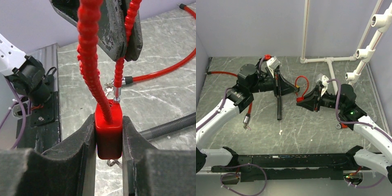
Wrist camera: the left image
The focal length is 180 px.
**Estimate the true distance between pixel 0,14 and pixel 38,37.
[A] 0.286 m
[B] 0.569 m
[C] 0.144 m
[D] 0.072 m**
[C] 0.144 m

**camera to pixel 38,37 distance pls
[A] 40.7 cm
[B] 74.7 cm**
[B] 74.7 cm

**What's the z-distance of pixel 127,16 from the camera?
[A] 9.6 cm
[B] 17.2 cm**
[A] 9.6 cm

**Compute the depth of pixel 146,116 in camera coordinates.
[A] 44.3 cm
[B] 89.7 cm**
[A] 44.3 cm

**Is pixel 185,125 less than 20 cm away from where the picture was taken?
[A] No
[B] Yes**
[A] No

